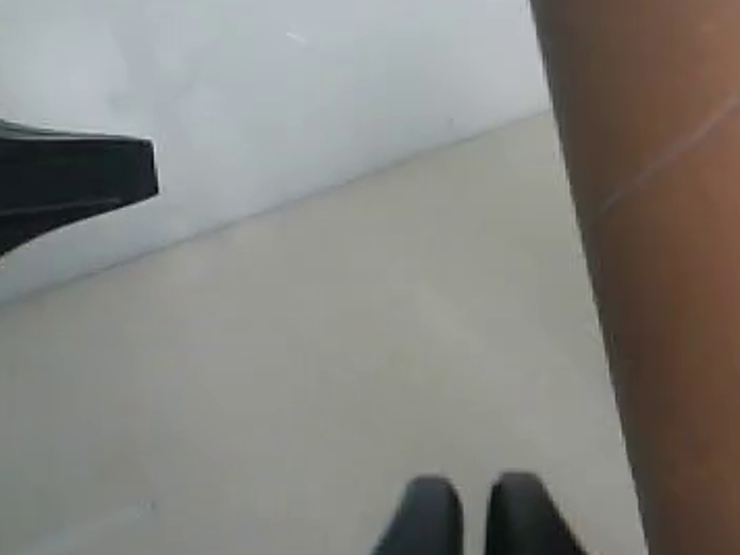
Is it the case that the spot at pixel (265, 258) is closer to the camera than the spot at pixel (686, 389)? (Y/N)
N
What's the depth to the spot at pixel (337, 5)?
~90.8 cm
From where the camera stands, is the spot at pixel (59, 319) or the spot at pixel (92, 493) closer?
the spot at pixel (92, 493)
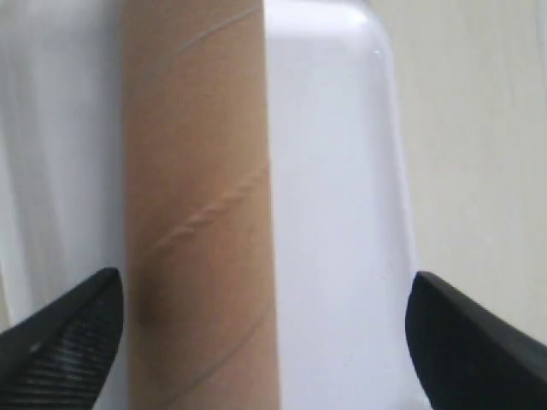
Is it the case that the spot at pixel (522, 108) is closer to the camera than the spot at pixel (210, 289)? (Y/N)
N
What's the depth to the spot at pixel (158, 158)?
~13.3 cm
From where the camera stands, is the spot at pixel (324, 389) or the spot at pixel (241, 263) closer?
the spot at pixel (241, 263)
